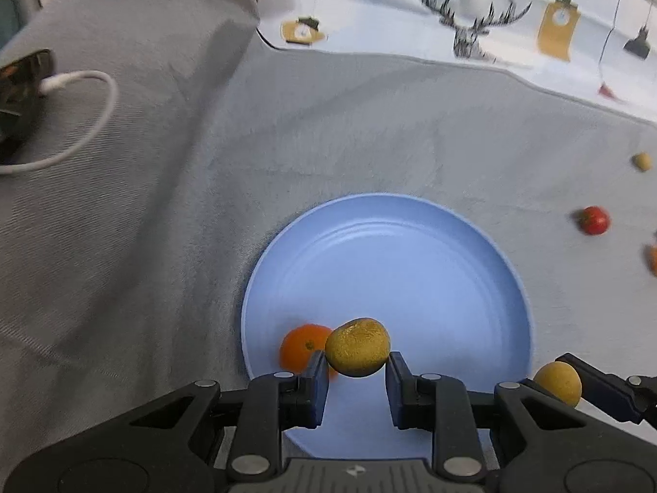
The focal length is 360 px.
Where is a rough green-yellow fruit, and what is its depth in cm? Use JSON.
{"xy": [359, 345], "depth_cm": 13.8}
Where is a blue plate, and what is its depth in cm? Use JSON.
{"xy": [402, 262], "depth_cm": 26.2}
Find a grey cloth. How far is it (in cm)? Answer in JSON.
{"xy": [120, 257], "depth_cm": 17.7}
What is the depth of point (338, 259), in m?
0.255
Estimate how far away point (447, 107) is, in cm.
35.4
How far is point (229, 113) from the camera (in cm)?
31.0
